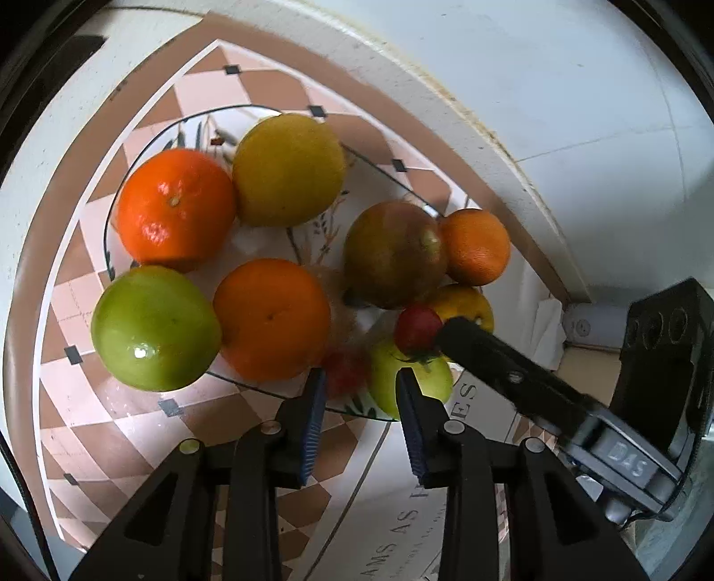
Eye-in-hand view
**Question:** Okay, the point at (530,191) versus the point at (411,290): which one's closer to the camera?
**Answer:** the point at (411,290)

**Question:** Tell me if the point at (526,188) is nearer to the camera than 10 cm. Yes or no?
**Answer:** no

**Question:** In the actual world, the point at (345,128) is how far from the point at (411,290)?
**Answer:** 14.2 cm

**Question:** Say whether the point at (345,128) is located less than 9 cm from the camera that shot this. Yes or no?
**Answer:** no

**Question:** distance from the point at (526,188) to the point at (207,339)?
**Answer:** 30.9 cm

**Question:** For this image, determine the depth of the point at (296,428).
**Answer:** 7.9 cm

